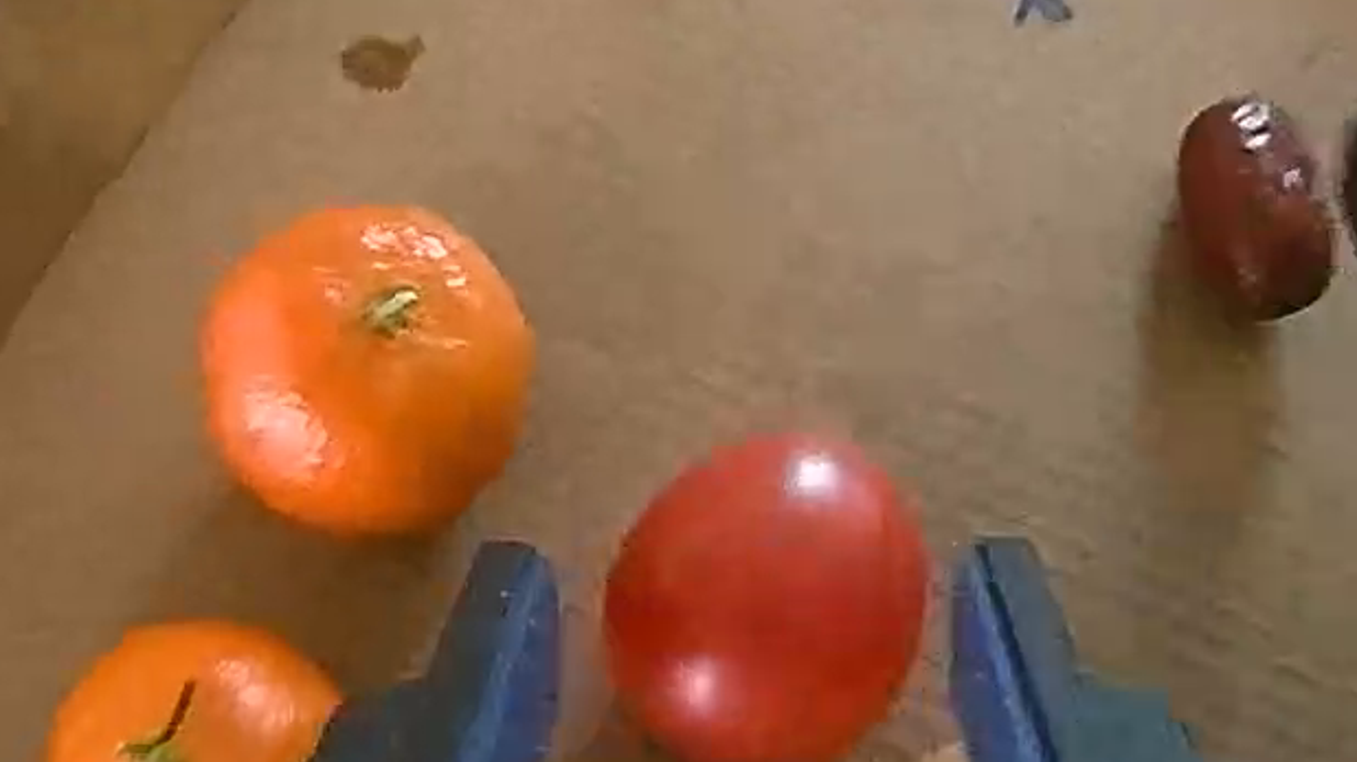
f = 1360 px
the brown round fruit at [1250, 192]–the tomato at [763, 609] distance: 85mm
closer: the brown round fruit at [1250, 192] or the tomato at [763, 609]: the tomato
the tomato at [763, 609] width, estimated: 35mm
